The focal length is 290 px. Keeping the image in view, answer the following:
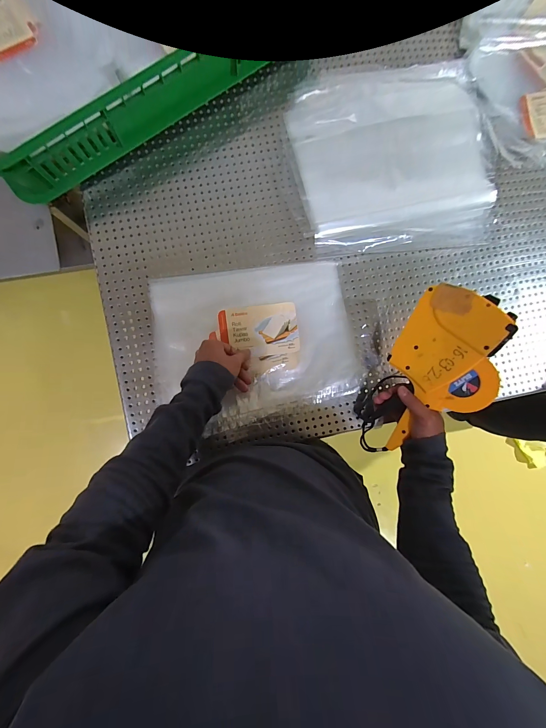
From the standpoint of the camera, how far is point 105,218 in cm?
49.3

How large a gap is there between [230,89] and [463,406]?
0.65 metres

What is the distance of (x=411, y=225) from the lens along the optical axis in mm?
503

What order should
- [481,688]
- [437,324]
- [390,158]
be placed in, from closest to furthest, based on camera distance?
[481,688]
[437,324]
[390,158]

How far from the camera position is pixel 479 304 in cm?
40.0

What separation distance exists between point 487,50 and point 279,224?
46.5 centimetres

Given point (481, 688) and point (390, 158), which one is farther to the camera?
point (390, 158)

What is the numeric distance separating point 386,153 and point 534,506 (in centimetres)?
178.1

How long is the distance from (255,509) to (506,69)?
82.3 cm

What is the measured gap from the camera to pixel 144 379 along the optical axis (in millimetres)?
496

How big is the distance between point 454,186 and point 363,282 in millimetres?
214

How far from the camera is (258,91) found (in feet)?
1.69

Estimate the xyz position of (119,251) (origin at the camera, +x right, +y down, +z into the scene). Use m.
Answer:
(-0.261, -0.191, 0.496)

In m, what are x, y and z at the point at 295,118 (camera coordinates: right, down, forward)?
(0.037, -0.404, 0.482)

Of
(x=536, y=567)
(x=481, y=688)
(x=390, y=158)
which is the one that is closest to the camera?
(x=481, y=688)

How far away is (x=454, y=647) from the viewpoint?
184mm

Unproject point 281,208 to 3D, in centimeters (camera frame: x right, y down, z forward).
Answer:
(1.4, -27.3, 51.4)

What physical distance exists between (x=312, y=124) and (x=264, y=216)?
15.7 centimetres

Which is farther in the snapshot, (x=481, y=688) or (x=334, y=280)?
(x=334, y=280)

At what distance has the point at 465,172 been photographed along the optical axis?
0.49 meters

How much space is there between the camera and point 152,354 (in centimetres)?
49.7

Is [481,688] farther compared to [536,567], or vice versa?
[536,567]

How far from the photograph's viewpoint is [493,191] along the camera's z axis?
19.09 inches
